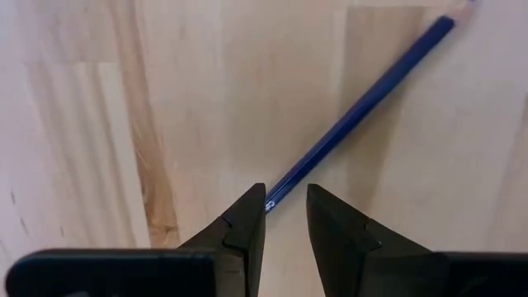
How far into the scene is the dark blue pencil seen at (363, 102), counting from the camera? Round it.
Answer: 12 cm
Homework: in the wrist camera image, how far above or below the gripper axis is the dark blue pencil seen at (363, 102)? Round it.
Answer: Up 4 cm
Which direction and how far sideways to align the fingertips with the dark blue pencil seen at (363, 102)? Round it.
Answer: Right 3 cm
